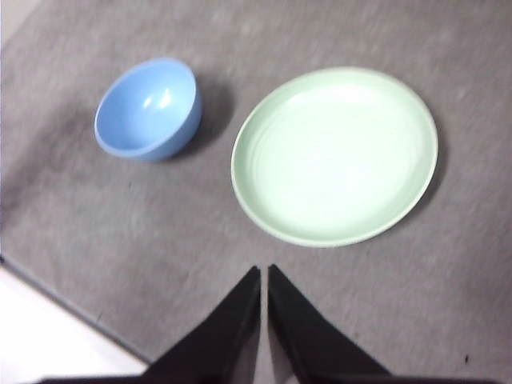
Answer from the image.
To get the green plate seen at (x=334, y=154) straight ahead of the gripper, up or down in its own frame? In gripper coordinates, the vertical direction toward the green plate seen at (x=334, y=154) is down.
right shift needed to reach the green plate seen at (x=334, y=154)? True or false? True
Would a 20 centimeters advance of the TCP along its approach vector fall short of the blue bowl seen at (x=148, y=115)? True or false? True
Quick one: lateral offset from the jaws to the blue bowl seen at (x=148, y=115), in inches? For the blue bowl seen at (x=148, y=115): 5.9 inches left.
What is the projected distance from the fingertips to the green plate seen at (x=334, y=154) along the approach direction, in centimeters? The green plate seen at (x=334, y=154) is 26.0 centimeters ahead.
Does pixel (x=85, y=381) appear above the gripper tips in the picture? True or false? False.
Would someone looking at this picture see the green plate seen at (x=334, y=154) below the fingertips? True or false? False.
